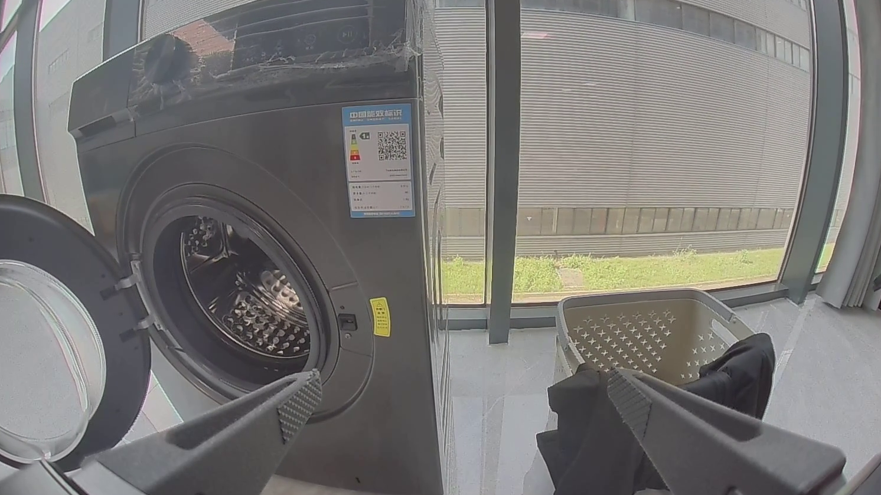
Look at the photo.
- grip width for the energy label at <377, 131>: 6 cm.
- est. length of the energy label at <377, 131>: 11 cm.
- depth to the energy label at <377, 131>: 28 cm.
